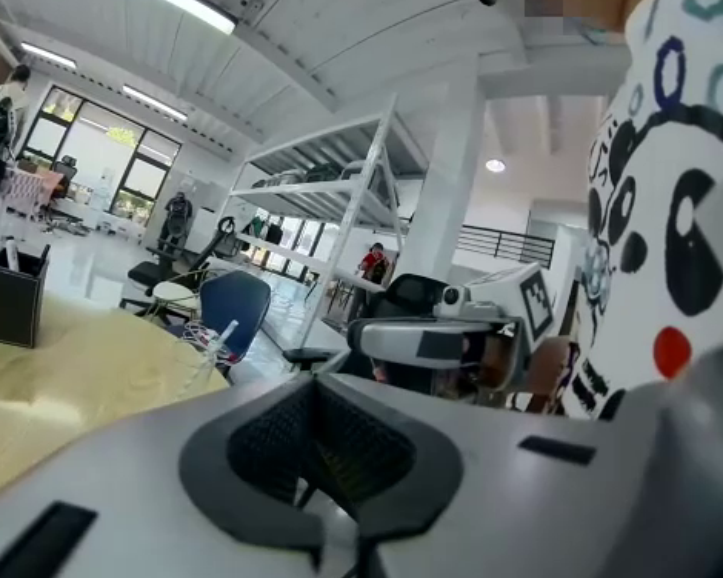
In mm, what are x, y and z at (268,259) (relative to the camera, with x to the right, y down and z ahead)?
(-2868, -906, 6734)

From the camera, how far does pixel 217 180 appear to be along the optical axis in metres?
4.14

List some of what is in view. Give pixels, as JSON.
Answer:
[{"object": "white straw", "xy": [222, 335]}]

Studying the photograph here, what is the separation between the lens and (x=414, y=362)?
174 millimetres

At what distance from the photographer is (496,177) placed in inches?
257.13

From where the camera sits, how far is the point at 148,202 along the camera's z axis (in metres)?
3.32

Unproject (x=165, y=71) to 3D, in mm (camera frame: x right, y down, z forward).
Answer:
(-2747, -3222, 1722)

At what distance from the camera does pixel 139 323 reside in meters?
0.39

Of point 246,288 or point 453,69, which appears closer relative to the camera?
point 246,288

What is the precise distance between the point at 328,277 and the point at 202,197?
479.2cm

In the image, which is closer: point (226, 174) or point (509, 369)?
point (509, 369)

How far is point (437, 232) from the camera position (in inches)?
49.89

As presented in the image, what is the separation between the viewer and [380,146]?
41.07 inches

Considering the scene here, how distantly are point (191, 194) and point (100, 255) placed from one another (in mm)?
2419

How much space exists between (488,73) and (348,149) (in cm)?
121.4

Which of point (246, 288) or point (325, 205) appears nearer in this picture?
point (246, 288)

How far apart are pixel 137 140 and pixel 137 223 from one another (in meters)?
1.83

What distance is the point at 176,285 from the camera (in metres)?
1.33
